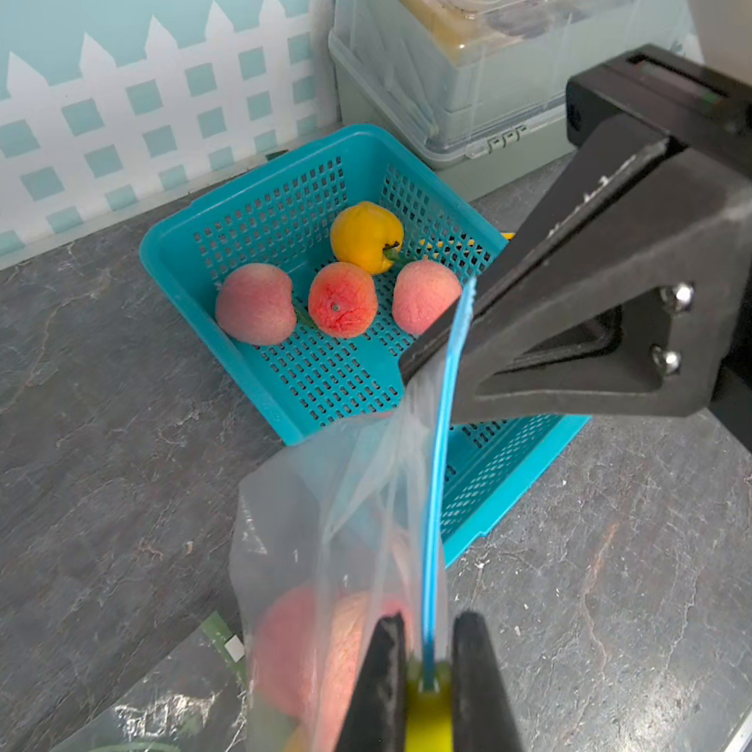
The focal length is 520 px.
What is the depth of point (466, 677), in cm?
7.8
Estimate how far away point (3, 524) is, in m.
0.416
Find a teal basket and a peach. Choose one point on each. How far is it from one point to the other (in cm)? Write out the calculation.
Teal basket: pixel (317, 379), depth ≈ 50.8 cm
Peach: pixel (254, 301), depth ≈ 47.2 cm
Gap across the image ≈ 8.3 cm
Depth gap = 50.8 - 47.2 = 3.6 cm
Straight-line distance = sqrt(gap across the image^2 + depth gap^2) = sqrt(8.3^2 + 3.6^2) = 9.0 cm
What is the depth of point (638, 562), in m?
0.471
